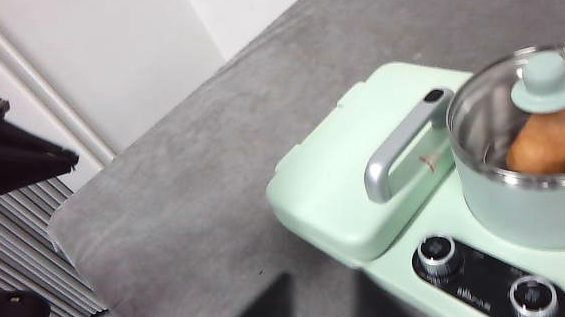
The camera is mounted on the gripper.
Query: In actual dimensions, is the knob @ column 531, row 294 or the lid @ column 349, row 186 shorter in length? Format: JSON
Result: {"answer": "knob"}
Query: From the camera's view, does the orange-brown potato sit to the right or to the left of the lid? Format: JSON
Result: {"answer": "right"}
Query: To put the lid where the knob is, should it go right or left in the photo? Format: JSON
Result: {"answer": "right"}
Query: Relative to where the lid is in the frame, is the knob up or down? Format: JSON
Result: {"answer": "down"}
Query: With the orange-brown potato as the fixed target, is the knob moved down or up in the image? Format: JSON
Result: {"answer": "up"}
